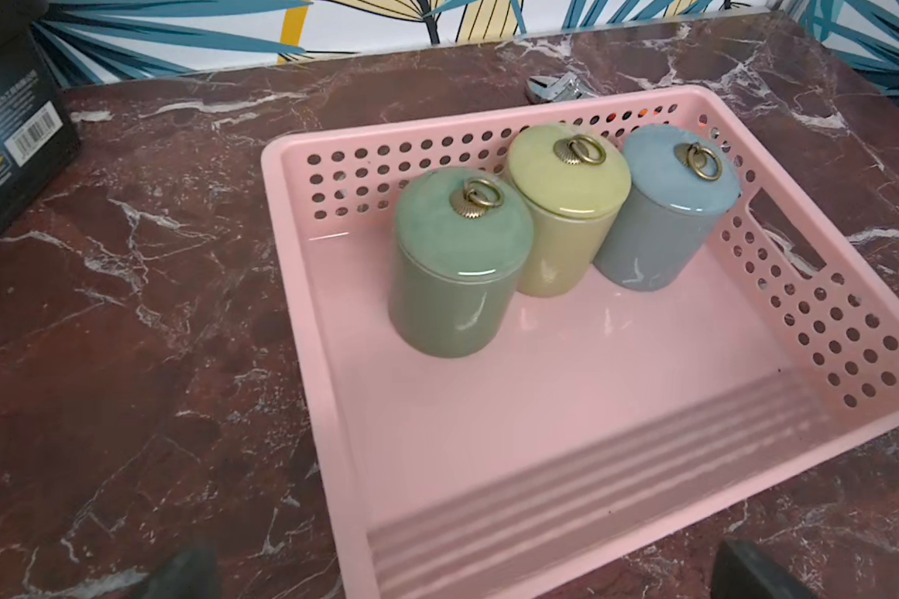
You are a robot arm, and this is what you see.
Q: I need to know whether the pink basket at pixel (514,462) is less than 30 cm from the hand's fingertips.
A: Yes
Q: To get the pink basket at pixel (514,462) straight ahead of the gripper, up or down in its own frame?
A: Move the gripper down.
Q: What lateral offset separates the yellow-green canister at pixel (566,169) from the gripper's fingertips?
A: Maybe 6.2 cm to the right.
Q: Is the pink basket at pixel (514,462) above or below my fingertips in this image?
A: The pink basket at pixel (514,462) appears above the fingertips in the image.
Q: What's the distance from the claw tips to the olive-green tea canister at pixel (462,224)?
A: My estimate: 19.7 cm.
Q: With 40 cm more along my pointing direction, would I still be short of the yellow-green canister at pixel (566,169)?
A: No
